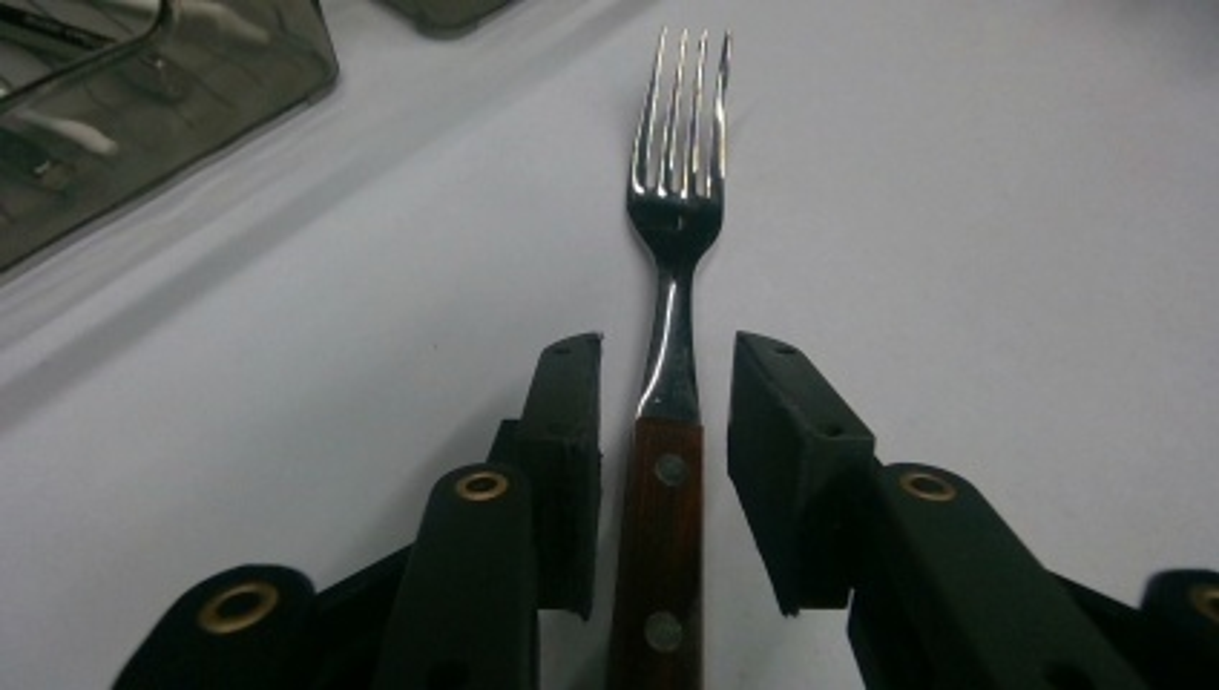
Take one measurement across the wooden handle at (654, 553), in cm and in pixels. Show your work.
True size ≈ 1.4 cm
Opposite edges: (619, 553), (700, 553)
Size in pixels = 700 - 619 = 81 px
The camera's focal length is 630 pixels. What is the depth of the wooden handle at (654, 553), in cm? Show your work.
Depth = focal length × true size / size in pixels = 630 × 1.4 / 81 = 10.9 cm
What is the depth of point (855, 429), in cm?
7.3
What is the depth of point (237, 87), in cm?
14.2
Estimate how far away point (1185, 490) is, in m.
0.130
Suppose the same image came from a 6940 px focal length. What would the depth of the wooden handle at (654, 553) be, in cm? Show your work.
Depth = focal length × true size / size in pixels = 6940 × 1.4 / 81 = 120.0 cm
